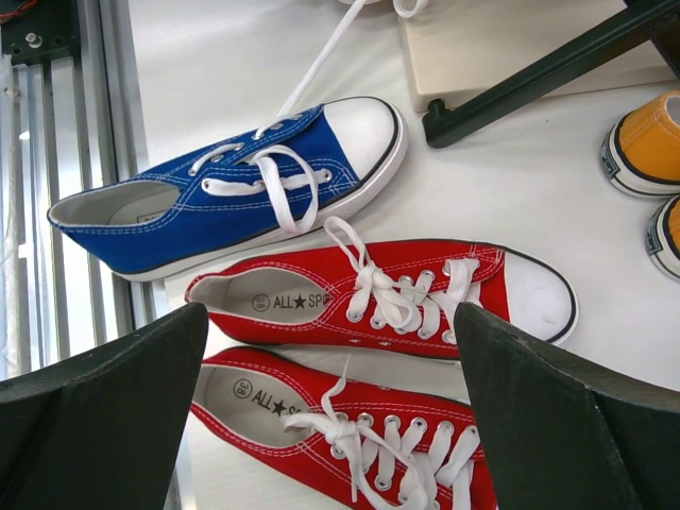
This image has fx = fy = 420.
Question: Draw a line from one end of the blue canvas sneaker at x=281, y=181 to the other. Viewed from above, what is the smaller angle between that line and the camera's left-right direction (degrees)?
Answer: about 25°

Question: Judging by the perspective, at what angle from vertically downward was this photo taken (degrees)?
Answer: about 16°

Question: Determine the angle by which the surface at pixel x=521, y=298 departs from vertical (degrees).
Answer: about 85°

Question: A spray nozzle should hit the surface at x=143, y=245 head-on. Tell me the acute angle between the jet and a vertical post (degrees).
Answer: about 67°

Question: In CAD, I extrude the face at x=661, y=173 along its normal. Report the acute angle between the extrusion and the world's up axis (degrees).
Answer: about 78°

